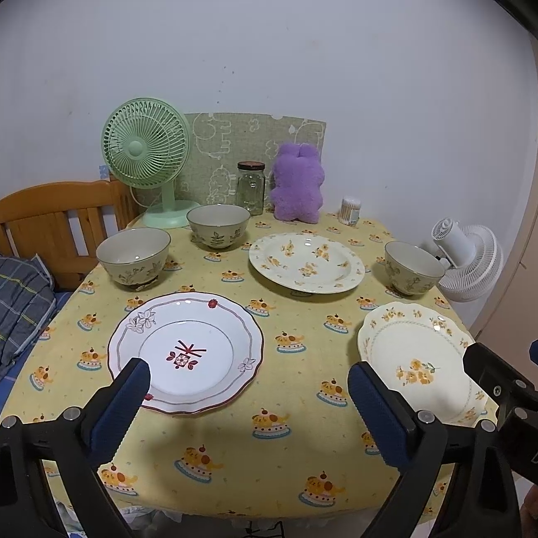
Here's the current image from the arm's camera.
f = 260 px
Q: To get to the deeper flowered plate at 200,344 in this view, which way must the wooden headboard at 46,206 slide, left or right?
A: Right.
Q: The small container at 251,171 narrower than 0.2 metres?
A: Yep.
Q: On the screen, to get to the deeper flowered plate at 200,344, which vertical direction does the wooden headboard at 46,206 need to take?
A: Down.
Q: Vertically in the frame, which direction is the deeper flowered plate at 200,344 from the green fan: down or up?
A: Down.
